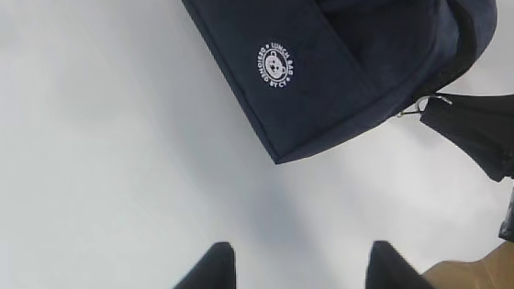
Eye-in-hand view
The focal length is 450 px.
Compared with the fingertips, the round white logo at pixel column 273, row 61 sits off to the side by 0.02 metres left.
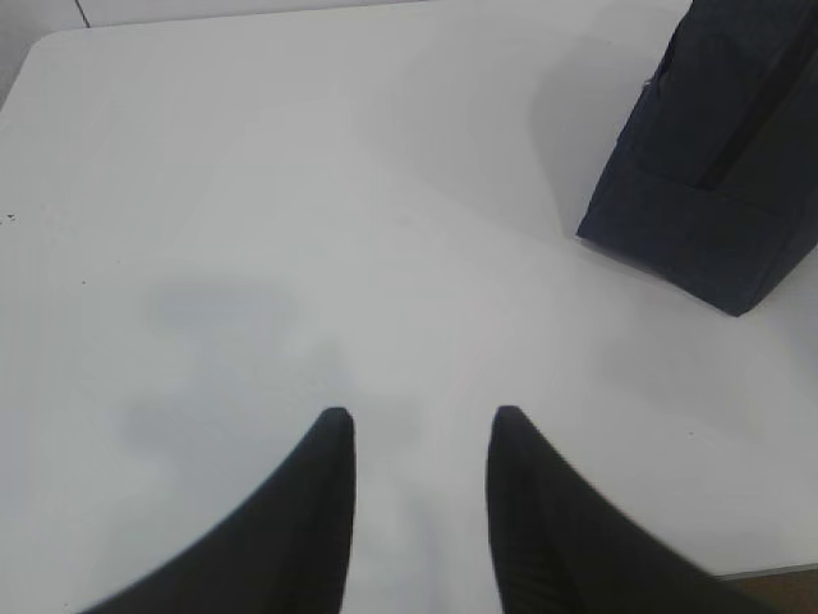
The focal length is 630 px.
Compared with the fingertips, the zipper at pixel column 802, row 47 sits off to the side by 0.18 metres right.
